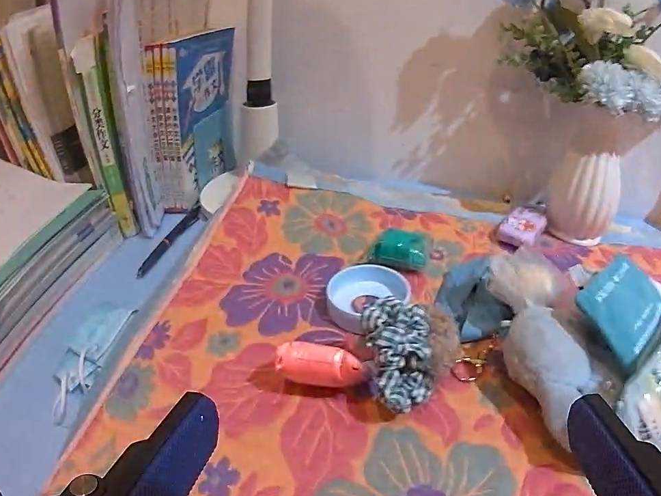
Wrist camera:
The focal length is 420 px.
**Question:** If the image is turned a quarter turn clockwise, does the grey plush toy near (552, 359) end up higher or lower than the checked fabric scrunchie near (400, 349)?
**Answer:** lower

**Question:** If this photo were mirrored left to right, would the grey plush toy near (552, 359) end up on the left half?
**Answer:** yes

